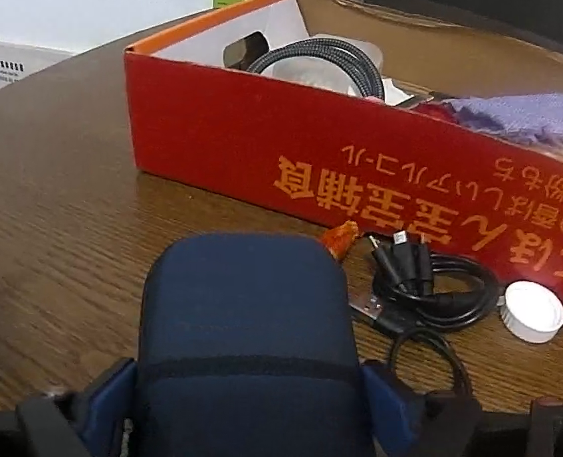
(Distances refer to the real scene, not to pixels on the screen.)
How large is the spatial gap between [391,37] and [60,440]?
39.8 centimetres

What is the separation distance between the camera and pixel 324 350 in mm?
130

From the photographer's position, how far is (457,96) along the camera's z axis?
395 millimetres

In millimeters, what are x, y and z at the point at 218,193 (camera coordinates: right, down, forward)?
(-33, -18, 258)

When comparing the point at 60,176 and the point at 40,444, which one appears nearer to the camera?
the point at 40,444

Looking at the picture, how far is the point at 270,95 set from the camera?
0.209 meters

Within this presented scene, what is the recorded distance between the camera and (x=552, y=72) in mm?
344

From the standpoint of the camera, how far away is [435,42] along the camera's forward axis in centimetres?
37.8

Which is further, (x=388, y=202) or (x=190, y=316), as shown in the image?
(x=388, y=202)

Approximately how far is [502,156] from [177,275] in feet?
0.429

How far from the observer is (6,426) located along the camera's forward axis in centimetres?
7.5

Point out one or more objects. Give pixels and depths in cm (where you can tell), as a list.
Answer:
- white cap [532, 311]: 19.2 cm
- black cable [428, 284]
- navy case [248, 343]: 13.0 cm

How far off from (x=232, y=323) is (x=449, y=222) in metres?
0.117

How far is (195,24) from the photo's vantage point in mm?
278

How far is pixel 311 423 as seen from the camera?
0.370 ft

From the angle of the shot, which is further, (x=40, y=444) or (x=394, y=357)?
(x=394, y=357)

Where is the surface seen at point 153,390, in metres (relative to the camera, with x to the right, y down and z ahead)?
(-0.032, 0.041, 0.118)

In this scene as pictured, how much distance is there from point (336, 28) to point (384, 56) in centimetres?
4.8
